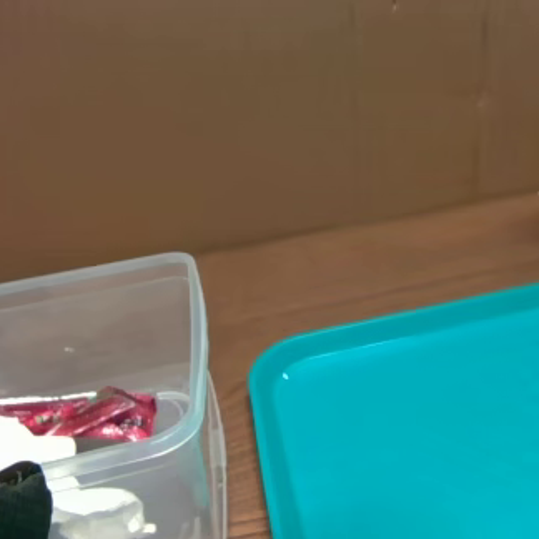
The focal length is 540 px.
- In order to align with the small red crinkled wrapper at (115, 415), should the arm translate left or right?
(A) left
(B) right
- A
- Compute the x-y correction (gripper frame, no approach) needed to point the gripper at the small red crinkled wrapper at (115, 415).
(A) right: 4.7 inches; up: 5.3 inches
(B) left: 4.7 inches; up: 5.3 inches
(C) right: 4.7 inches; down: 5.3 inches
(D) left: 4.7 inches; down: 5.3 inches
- D
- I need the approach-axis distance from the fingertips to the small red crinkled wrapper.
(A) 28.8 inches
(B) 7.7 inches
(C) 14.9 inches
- B
